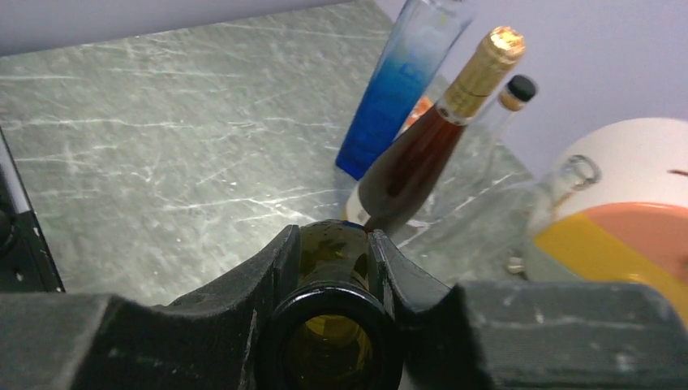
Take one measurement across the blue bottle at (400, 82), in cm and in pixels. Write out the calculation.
Actual size ≈ 5.9 cm
Edges: (376, 66), (420, 96)
Apparent size = √((420 − 376)² + (96 − 66)²) = 53 px
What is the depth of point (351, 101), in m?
0.62
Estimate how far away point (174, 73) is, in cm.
54.4
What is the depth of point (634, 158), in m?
0.40
